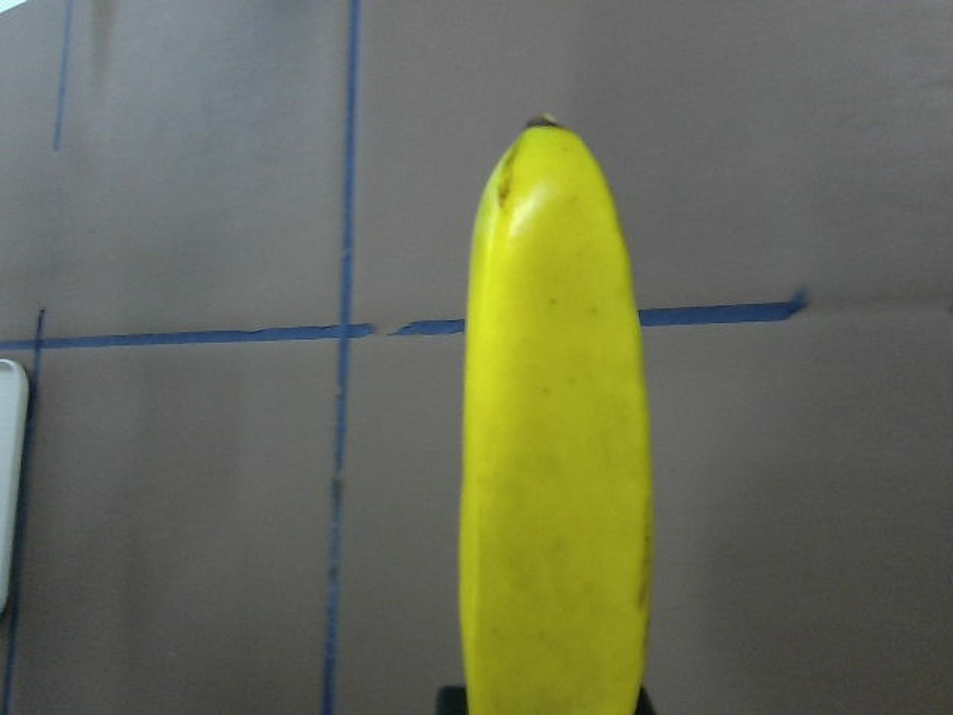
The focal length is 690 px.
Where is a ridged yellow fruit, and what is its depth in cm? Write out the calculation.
Pixel: (557, 483)
Edges: (465, 417), (646, 417)
Apparent span = 646 − 465 = 181 px
Actual span ≈ 3.3 cm
Depth = focal length × actual span / apparent span = 690 × 3.3 / 181 = 12.6 cm
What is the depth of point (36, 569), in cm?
66.8
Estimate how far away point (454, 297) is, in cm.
47.2
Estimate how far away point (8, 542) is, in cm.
69.1
